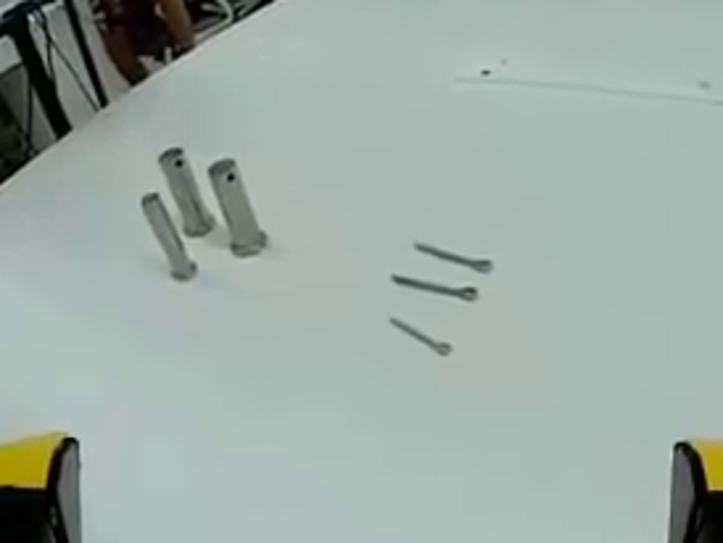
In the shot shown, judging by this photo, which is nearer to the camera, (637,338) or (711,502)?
(711,502)

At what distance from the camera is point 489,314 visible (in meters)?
0.296

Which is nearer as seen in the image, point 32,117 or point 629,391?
point 629,391

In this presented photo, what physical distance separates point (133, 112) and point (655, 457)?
651 millimetres

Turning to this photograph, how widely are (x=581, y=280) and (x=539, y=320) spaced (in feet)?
0.127

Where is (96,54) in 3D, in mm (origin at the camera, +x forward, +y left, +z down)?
(1985, 1098, -872)

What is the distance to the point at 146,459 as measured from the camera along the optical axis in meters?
0.260

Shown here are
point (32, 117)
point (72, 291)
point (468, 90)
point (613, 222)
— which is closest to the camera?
point (613, 222)

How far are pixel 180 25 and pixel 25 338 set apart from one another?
6.913 ft

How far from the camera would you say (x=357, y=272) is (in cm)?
34.1

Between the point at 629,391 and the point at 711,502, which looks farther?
the point at 629,391

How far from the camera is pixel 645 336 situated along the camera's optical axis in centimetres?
26.2

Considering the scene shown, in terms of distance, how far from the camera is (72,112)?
189.1 centimetres

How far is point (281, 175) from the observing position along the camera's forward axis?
0.447 metres

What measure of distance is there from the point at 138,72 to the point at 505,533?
2.414 meters

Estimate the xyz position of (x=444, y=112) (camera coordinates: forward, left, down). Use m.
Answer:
(0.478, -0.075, -0.141)

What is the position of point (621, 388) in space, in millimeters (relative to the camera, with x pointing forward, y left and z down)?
(244, -124, 59)

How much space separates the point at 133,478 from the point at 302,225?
0.679 feet

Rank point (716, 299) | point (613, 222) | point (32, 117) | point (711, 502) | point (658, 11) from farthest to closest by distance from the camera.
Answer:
point (32, 117)
point (658, 11)
point (613, 222)
point (716, 299)
point (711, 502)

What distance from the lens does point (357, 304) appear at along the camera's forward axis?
32.2cm

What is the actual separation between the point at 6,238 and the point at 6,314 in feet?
0.414

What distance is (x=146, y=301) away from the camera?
0.356 m

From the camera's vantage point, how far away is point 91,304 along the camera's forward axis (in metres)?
0.362
